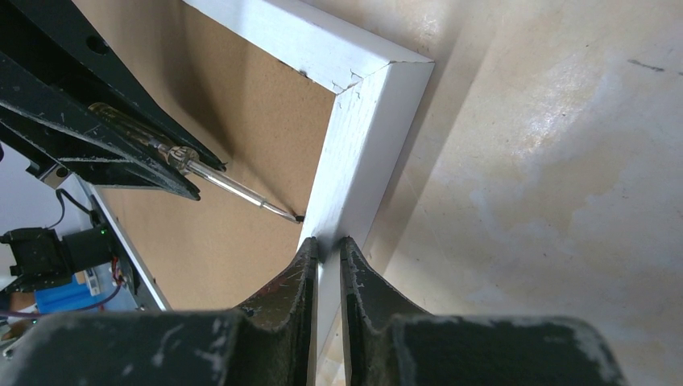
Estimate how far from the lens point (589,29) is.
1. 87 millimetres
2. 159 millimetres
1
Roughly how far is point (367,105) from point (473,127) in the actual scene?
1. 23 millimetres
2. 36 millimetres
2
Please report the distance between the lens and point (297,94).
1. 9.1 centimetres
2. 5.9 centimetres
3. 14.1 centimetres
3
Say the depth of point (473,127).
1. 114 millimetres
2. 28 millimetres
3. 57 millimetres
1
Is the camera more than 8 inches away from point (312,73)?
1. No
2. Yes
1
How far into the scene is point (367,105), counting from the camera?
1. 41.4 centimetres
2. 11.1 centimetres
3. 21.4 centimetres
2
